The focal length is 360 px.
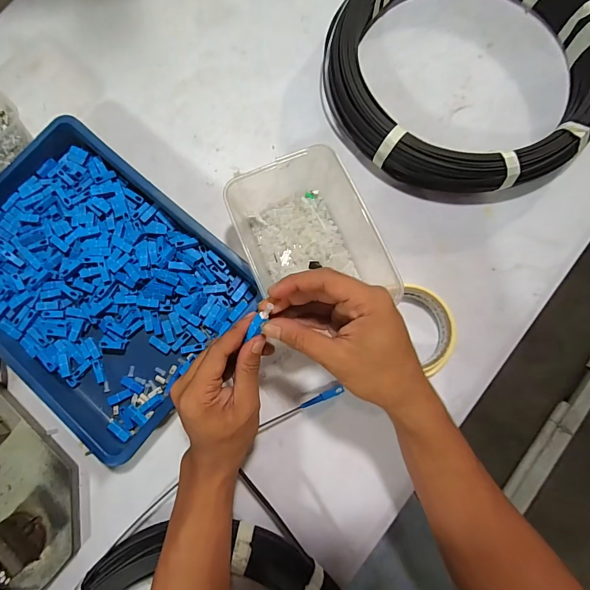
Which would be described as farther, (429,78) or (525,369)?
(525,369)

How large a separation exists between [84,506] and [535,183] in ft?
1.97

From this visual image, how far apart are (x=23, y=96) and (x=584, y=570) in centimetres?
172.6

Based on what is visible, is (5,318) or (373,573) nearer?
(5,318)

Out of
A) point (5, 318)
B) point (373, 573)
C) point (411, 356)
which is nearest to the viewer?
point (411, 356)

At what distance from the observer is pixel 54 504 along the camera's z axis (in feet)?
1.10

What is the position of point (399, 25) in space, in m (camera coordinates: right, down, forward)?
(0.125, -0.331, 0.445)

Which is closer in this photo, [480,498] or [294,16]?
[480,498]

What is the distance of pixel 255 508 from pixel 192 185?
35.9 centimetres

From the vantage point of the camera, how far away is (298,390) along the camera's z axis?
0.38 meters

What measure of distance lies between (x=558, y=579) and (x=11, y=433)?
0.49 meters

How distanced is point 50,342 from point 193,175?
0.25 m

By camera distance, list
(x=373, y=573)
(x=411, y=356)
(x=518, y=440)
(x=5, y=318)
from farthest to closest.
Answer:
1. (x=518, y=440)
2. (x=373, y=573)
3. (x=5, y=318)
4. (x=411, y=356)

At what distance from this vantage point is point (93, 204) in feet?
1.25

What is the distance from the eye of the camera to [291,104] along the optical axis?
16.93 inches

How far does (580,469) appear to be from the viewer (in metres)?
1.15

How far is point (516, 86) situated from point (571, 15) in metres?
0.09

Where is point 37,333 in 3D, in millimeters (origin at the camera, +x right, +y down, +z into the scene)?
(-283, 41, 363)

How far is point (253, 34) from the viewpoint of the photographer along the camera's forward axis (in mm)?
441

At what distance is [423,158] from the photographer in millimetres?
389

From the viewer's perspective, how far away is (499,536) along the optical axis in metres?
0.27

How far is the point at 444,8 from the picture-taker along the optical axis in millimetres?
449

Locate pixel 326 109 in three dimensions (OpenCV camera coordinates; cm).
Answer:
(3.4, -22.2, 42.5)
